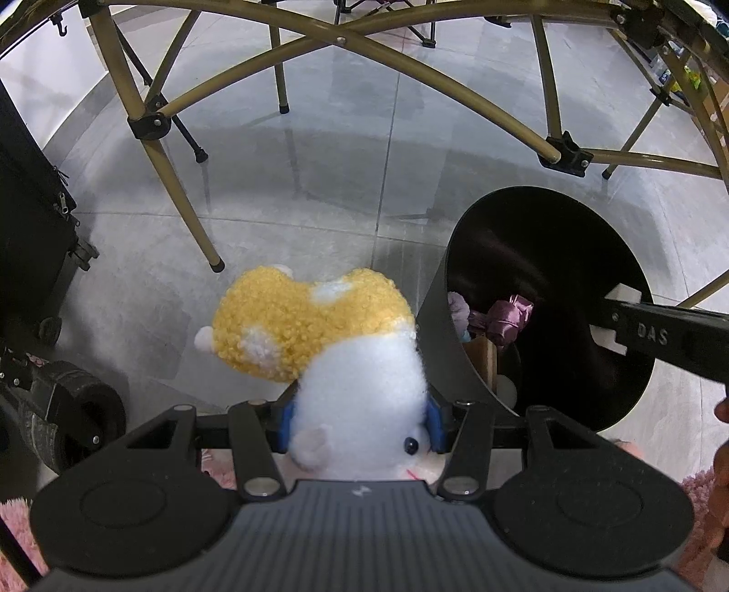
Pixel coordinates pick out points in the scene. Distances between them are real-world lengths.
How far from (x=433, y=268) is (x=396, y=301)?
41.2 centimetres

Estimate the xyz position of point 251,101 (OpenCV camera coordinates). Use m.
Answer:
(-0.278, -0.506, 0.706)

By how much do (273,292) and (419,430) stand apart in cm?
8.8

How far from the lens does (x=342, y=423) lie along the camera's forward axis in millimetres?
102

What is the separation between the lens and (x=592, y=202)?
0.637 m

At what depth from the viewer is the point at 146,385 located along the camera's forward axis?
0.452 meters

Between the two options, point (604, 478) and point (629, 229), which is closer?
point (604, 478)

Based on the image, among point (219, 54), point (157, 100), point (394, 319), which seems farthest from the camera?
point (219, 54)

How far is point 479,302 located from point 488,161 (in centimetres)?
38.0

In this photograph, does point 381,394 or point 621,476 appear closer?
point 621,476

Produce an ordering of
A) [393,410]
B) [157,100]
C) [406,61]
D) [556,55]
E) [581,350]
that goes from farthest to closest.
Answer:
[556,55] > [581,350] > [157,100] > [406,61] > [393,410]

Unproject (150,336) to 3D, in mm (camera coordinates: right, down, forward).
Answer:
(-351, 51, 482)

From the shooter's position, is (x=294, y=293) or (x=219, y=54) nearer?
(x=294, y=293)

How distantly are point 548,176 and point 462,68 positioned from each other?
1.520 ft

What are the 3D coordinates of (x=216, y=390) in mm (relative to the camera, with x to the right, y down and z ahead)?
(-217, 127, 459)

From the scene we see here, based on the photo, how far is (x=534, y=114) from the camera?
748 mm

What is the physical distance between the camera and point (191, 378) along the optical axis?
46.2 cm

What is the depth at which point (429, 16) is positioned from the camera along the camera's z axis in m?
0.158

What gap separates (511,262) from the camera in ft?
1.253

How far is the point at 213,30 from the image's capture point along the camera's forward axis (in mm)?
924

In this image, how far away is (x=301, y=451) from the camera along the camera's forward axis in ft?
0.319

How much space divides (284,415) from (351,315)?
0.172 feet

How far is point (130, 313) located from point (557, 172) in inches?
36.88
